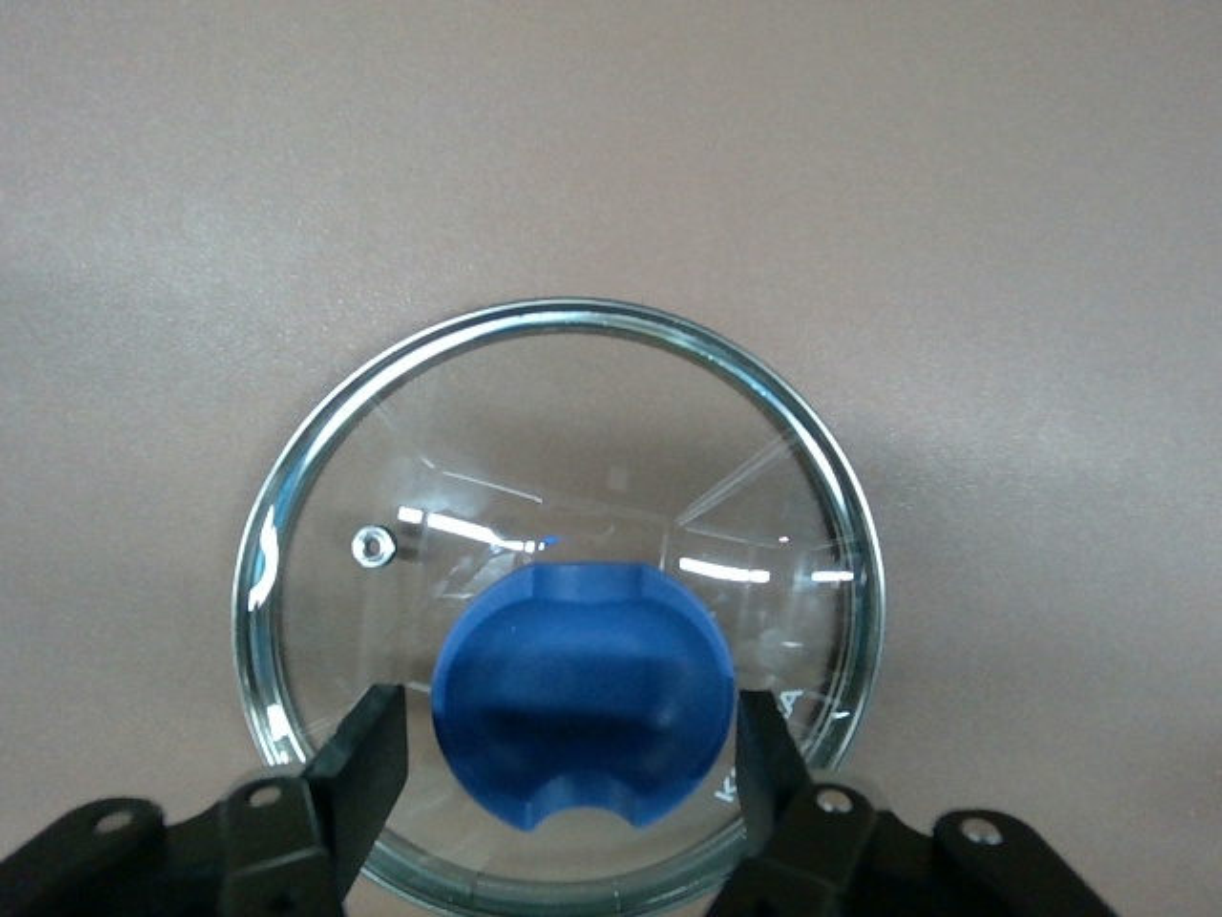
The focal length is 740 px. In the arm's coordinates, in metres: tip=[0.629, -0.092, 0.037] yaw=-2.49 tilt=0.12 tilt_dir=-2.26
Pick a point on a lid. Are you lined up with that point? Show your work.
Lid: at (541, 447)
Going straight down, the gripper lands at: (570, 746)
Offset right in the picture ≈ -0.004 m
Offset up in the picture ≈ 0.065 m
Picture right, in the arm's axes = (cos(yaw), sin(yaw)) = (cos(-2.49), sin(-2.49)) = (-0.795, -0.606)
Picture up, in the arm's axes = (-sin(yaw), cos(yaw)) = (0.606, -0.795)
Move = offset right · picture right + offset up · picture up = -0.004 · (-0.795, -0.606) + 0.065 · (0.606, -0.795) = (0.043, -0.049) m
Target = tip + move = (0.629, -0.092) + (0.043, -0.049) = (0.672, -0.141) m
Distance to move = √(0.043² + (-0.049)²) = 0.065 m
Lined up (within 0.02 m)? 0.065 ≥ 0.02, so no
